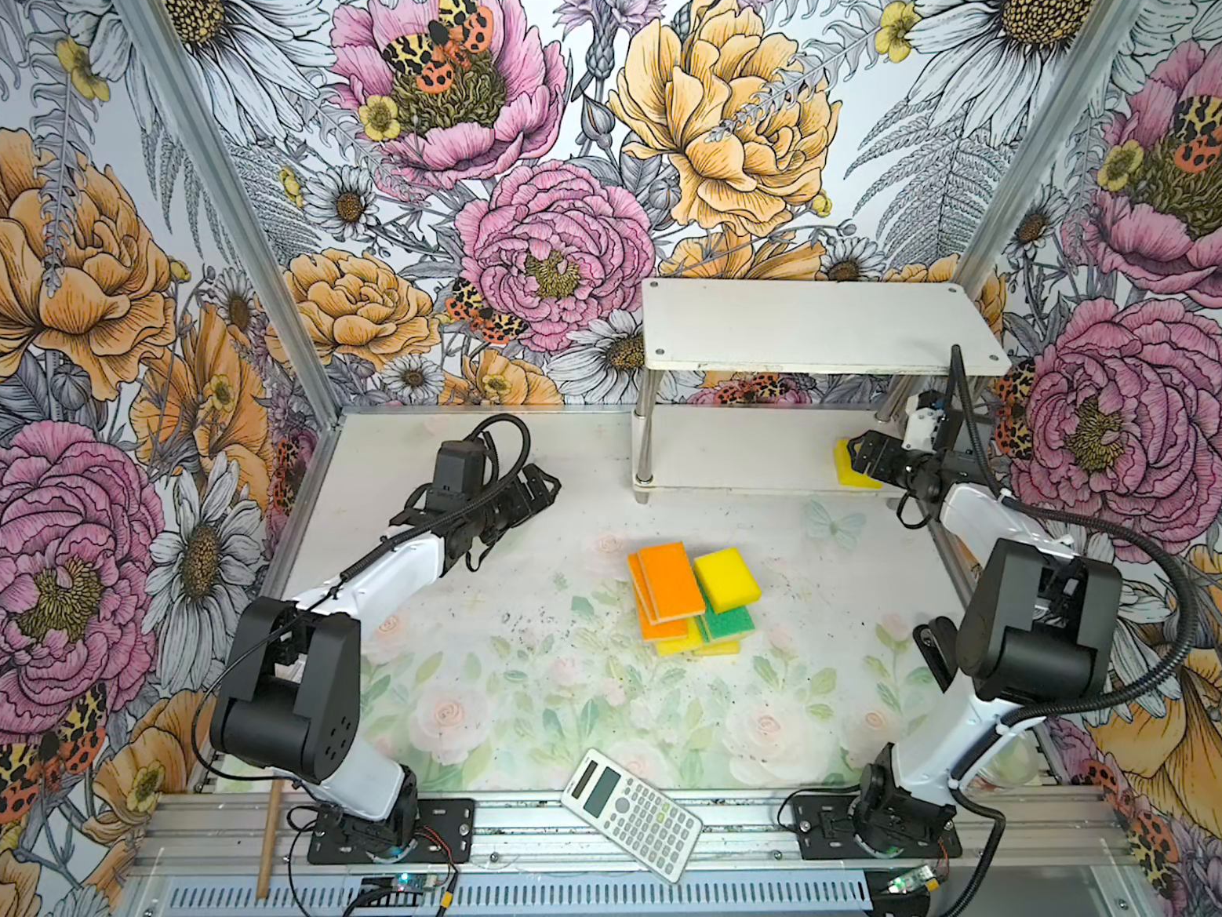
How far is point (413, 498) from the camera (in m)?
0.72
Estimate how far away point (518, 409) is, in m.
1.28
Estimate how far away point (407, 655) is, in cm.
90.9
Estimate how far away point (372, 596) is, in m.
0.53
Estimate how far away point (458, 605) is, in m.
0.96
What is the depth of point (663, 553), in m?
0.90
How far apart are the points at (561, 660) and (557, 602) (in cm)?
10.0
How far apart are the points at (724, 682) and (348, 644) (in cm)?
59.5
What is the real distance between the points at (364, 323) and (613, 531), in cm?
61.0
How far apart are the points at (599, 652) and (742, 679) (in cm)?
21.6
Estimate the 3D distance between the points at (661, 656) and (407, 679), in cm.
37.8
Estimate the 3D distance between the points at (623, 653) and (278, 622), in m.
0.56
